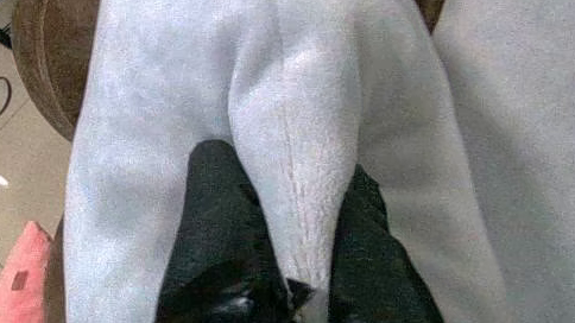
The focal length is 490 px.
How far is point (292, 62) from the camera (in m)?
0.07
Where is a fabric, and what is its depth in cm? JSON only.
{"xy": [261, 29], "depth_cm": 8.0}
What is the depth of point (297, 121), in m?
0.07
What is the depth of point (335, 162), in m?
0.07
